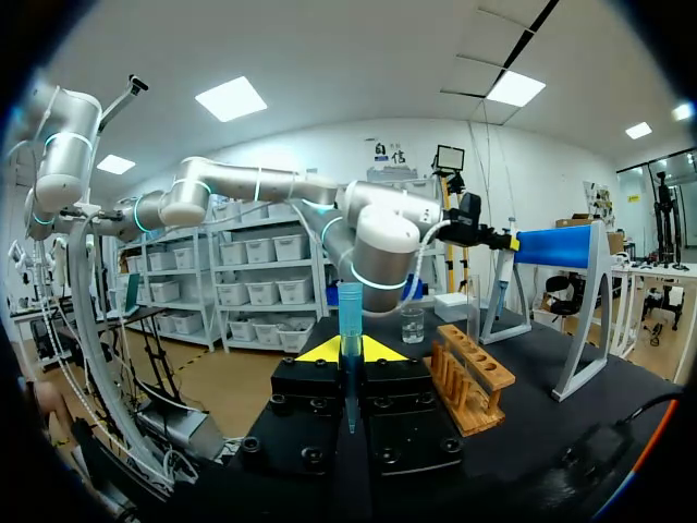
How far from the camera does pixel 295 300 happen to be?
6.915 feet

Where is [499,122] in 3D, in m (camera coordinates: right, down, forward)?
(2.084, -1.880, 2.391)

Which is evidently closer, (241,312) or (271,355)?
(271,355)

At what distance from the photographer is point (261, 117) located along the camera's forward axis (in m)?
2.22

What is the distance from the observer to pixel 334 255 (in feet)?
1.36

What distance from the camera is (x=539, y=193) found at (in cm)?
242.1

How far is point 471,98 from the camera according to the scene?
195.6 centimetres

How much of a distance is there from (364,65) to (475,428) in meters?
2.38

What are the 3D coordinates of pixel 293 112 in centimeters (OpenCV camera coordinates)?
(-69.8, -165.0, 225.5)

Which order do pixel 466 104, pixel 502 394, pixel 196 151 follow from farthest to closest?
1. pixel 196 151
2. pixel 466 104
3. pixel 502 394

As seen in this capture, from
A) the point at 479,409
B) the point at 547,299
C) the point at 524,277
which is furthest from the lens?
the point at 524,277

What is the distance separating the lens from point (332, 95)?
201.5 centimetres

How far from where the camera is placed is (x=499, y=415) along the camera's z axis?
21.1cm

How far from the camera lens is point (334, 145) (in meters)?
2.57

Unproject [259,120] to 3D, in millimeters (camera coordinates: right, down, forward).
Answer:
(-1126, -1610, 2263)

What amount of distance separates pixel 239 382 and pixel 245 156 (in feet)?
8.78

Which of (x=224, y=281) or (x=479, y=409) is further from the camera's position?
(x=224, y=281)

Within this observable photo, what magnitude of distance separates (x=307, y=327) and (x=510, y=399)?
6.887 feet

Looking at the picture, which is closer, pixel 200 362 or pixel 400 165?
pixel 200 362

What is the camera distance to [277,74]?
5.073 feet

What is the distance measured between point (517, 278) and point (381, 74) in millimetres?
2167

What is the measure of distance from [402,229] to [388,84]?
7.539 ft

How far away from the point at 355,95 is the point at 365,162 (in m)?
0.82
